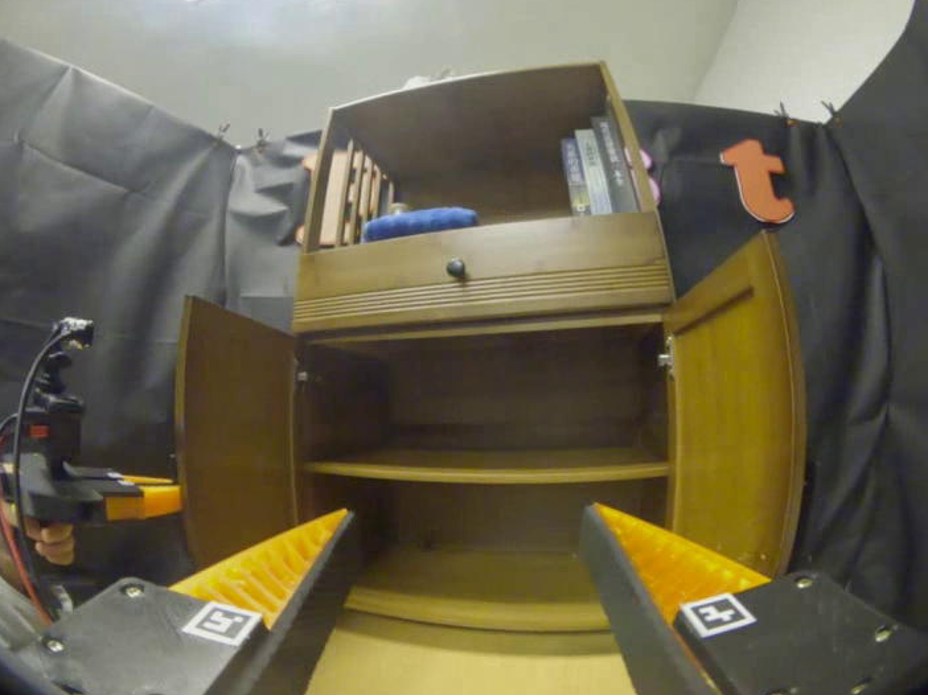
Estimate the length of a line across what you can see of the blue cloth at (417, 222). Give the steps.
Physical size ≈ 20.0 cm
Edge pixels: (362, 231), (476, 213)
Size in the image = √((476 − 362)² + (231 − 213)²) = 115 px
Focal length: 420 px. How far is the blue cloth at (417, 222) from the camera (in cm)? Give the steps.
Distance from the camera = focal length × physical size / size in the image = 420 × 20.0 / 115 = 73.0 cm
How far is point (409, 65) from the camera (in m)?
2.120
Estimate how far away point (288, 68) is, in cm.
194.9
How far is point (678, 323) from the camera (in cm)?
46.9
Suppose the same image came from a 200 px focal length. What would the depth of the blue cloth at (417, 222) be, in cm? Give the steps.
Distance from the camera = focal length × physical size / size in the image = 200 × 20.0 / 115 = 34.8 cm
